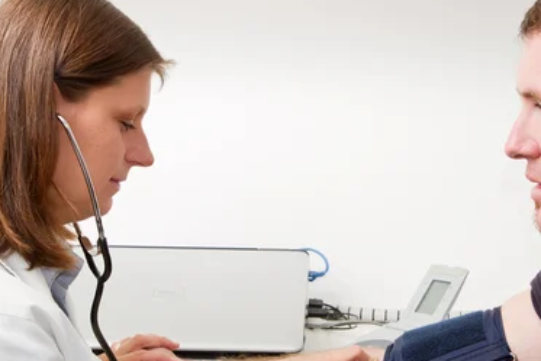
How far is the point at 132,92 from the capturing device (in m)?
1.06

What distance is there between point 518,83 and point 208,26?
87cm

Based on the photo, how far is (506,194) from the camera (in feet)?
5.91

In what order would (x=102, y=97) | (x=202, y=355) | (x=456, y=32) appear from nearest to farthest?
(x=102, y=97) < (x=202, y=355) < (x=456, y=32)

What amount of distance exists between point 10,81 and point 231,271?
2.27ft

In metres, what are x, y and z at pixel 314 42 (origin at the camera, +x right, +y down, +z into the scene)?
(0.08, -0.26, 1.83)

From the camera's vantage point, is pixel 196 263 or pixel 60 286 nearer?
pixel 60 286

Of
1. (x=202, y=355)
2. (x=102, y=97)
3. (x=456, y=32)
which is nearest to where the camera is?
(x=102, y=97)

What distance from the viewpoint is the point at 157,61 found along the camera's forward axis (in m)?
1.10

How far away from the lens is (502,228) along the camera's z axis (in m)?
1.81

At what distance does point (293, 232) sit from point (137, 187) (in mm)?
322

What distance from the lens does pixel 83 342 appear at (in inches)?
39.8

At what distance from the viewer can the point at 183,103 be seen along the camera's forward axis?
73.6 inches

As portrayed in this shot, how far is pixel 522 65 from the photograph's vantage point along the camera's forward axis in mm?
1098

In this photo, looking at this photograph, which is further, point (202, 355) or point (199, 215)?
point (199, 215)

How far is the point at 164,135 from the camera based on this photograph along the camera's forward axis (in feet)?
6.17

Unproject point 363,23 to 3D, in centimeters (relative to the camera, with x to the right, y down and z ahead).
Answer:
(18, -30, 181)

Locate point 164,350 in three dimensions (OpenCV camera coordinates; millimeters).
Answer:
(-145, 233, 1315)

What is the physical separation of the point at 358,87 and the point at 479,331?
27.1 inches

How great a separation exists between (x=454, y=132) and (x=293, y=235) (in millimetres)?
370

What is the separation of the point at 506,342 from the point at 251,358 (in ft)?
1.21

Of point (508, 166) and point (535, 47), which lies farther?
point (508, 166)

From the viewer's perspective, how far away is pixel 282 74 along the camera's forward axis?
184cm
